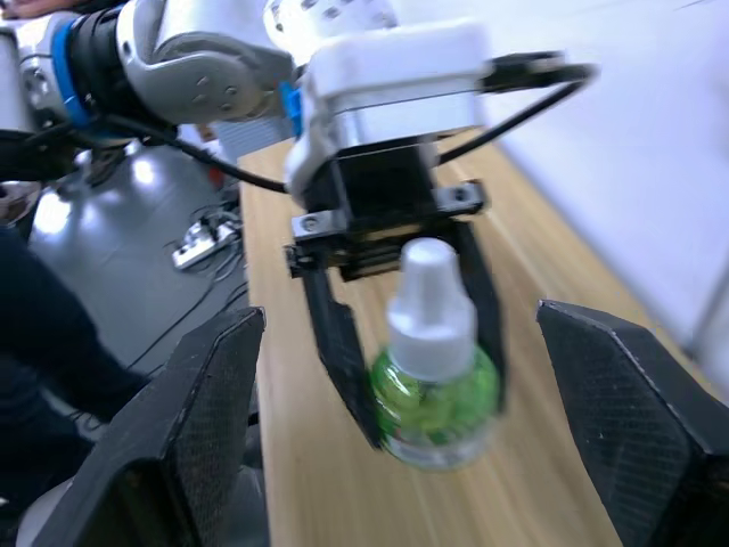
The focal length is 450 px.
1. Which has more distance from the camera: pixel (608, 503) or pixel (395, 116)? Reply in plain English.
Pixel (395, 116).
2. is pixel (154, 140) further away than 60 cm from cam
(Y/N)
N
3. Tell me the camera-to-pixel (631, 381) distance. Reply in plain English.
Close to 6.9 cm.
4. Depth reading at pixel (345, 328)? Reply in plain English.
15.9 cm, roughly.
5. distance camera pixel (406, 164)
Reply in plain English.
It's 15.6 cm away.
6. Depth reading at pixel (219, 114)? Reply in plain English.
Its depth is about 23.8 cm.
